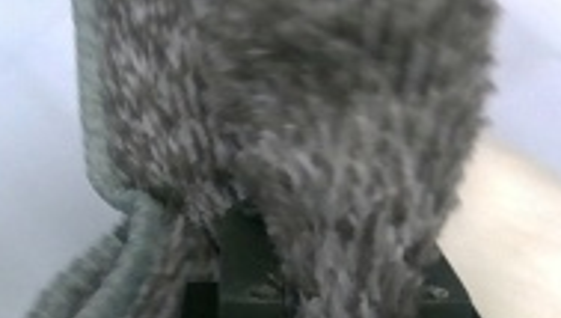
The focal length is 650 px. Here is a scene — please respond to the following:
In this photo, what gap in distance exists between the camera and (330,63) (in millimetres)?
92

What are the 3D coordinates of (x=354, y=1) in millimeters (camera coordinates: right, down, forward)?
(10, -21, 91)

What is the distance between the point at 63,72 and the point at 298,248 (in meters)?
0.246

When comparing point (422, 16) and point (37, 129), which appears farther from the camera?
point (37, 129)

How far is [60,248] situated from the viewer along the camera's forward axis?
0.269 meters

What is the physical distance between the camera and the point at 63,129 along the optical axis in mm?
290

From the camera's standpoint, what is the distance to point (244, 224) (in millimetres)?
101

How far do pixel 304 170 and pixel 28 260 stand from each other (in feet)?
0.704

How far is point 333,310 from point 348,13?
41mm

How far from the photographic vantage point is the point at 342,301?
0.079 m

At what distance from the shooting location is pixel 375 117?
89mm

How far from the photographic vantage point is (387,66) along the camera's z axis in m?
0.090

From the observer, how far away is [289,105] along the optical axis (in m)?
0.094

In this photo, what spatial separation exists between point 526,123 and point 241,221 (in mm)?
215

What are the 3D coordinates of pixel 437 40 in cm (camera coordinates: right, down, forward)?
(2.1, -1.6, 8.9)

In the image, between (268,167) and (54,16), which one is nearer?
(268,167)

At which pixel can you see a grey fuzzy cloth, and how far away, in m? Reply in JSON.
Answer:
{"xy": [333, 49], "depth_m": 0.092}
